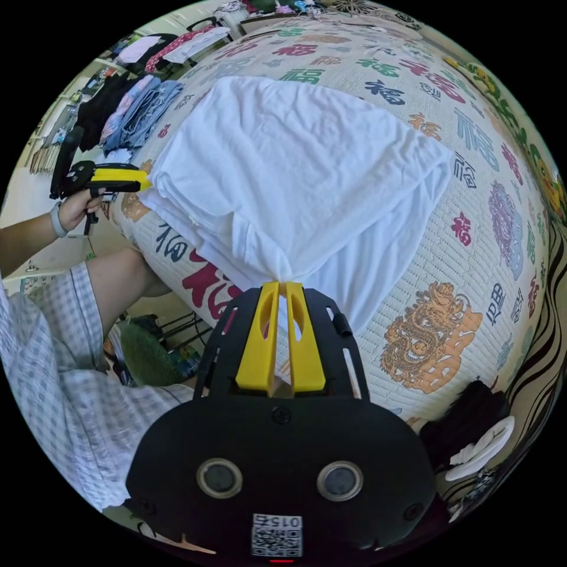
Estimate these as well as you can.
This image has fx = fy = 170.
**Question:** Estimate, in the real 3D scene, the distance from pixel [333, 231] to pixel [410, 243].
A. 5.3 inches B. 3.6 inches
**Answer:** B

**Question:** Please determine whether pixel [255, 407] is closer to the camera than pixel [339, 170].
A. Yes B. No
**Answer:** A

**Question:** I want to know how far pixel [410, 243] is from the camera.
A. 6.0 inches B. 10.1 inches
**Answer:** A

